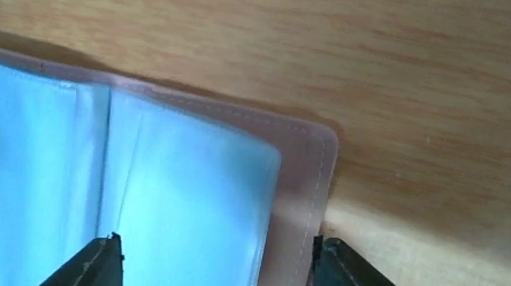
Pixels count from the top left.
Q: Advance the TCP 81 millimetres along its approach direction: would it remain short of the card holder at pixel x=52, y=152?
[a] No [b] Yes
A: a
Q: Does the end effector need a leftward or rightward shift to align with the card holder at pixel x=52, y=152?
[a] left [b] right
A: a
